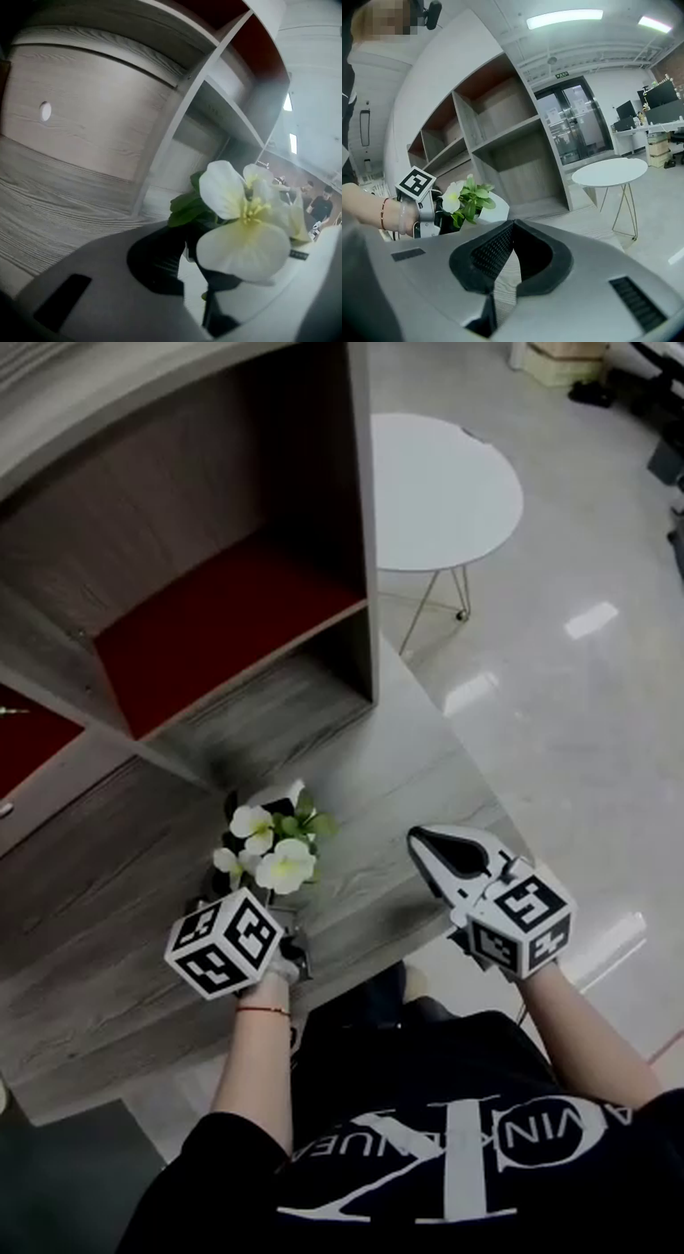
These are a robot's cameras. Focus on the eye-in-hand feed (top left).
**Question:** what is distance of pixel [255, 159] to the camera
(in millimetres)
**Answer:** Its depth is about 228 millimetres.

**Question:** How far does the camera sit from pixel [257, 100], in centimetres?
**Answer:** Somewhere near 23.8 centimetres.

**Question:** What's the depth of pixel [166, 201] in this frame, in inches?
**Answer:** I'd say 11.5 inches.

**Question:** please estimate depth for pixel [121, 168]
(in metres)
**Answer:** 0.271 metres.

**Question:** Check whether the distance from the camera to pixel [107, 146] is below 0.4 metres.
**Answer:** Yes

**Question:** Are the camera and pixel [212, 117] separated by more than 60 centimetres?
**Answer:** No

